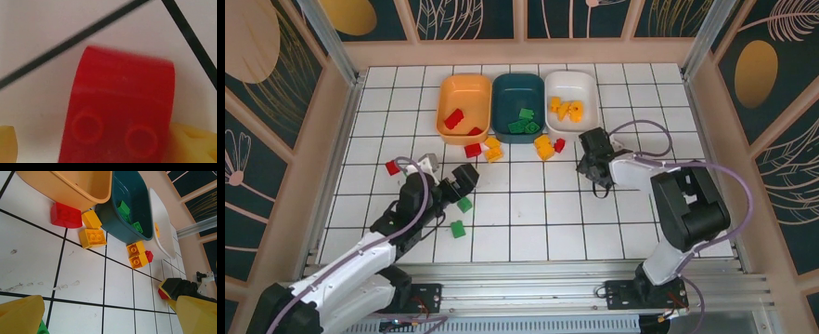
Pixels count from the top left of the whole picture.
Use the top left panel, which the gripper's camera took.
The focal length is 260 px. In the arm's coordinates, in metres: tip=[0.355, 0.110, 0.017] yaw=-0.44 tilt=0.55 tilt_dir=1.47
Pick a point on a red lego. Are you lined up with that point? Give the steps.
Red lego: at (117, 127)
Spot straight below the gripper: (86, 139)
Offset right in the image ≈ 0.013 m
Offset up in the image ≈ 0.008 m
Image right, in the arm's axes = (cos(yaw), sin(yaw)) = (cos(-0.44), sin(-0.44)) = (0.905, -0.426)
Image up, in the arm's axes = (-sin(yaw), cos(yaw)) = (0.426, 0.905)
Move = offset right × image right + offset up × image up = 0.013 × (0.905, -0.426) + 0.008 × (0.426, 0.905) = (0.015, 0.002) m
Goal = tip + move = (0.355, 0.110) + (0.015, 0.002) = (0.370, 0.112) m
Length of the move = √(0.015² + 0.002²) = 0.015 m
Lined up (within 0.02 m)? 0.015 < 0.02, so yes
